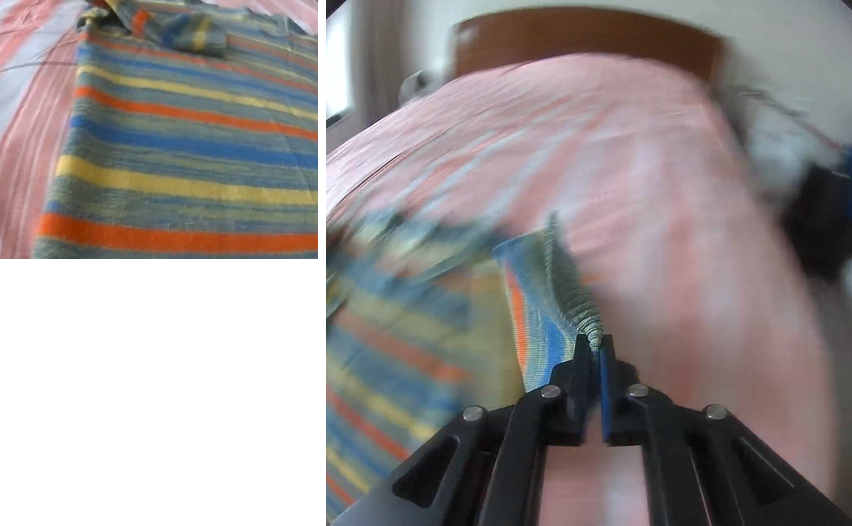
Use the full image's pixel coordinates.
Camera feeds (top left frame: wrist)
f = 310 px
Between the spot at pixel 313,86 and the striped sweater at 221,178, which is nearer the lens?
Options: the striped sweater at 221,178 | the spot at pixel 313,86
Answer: the striped sweater at 221,178
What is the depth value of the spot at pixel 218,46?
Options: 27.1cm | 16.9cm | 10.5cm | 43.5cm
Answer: 27.1cm
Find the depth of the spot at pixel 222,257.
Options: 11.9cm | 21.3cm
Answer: 11.9cm
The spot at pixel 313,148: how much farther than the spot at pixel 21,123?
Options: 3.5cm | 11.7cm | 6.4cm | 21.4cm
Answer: 3.5cm
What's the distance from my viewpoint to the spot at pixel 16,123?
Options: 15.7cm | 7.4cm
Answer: 15.7cm
